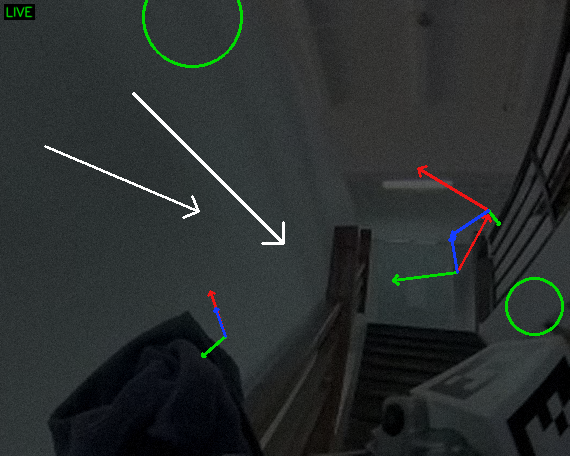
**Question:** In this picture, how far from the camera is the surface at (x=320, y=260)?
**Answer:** 169.3 cm

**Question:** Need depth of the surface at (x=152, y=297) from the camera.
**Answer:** 41.0 cm

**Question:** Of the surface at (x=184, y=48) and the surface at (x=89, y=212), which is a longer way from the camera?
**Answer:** the surface at (x=184, y=48)

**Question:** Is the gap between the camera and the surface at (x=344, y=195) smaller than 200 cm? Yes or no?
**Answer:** no

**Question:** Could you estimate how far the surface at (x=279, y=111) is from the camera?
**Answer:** 100.4 cm

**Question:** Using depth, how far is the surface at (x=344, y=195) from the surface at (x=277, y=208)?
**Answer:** 188.2 cm

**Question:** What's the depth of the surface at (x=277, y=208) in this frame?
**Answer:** 96.6 cm

